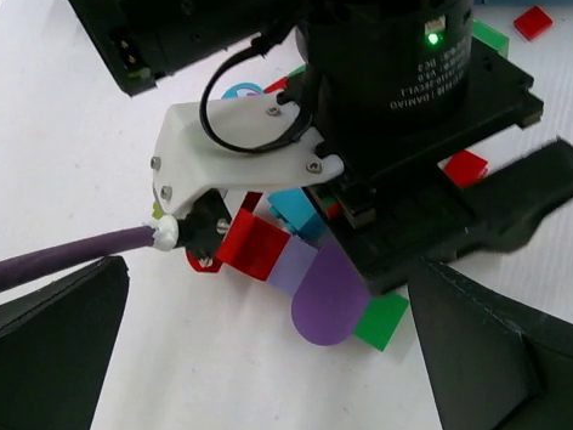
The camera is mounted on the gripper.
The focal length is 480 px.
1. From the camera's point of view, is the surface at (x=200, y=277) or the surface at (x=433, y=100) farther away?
surface at (x=200, y=277)
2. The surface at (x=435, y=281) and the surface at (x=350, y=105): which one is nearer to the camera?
surface at (x=435, y=281)
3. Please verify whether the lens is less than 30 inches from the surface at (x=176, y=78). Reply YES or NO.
YES
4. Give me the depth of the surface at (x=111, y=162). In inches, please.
16
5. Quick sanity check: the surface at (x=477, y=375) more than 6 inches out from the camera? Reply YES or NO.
NO
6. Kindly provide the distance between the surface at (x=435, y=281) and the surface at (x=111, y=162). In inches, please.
13
